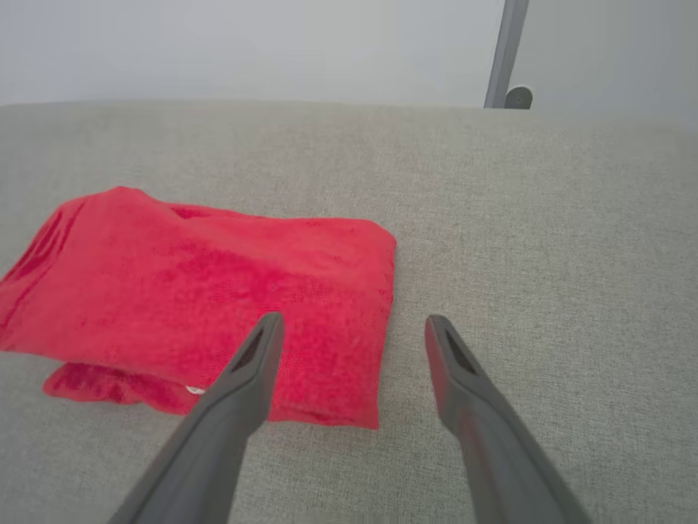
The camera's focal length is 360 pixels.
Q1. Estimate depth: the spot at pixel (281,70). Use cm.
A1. 62.5 cm

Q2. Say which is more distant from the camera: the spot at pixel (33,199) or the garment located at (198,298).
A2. the spot at pixel (33,199)

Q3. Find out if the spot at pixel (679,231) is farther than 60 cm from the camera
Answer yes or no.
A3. no

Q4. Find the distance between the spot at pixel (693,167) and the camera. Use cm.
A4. 31.2 cm

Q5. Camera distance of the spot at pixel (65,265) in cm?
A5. 21.6 cm

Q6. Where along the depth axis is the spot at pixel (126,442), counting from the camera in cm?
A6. 20.7 cm

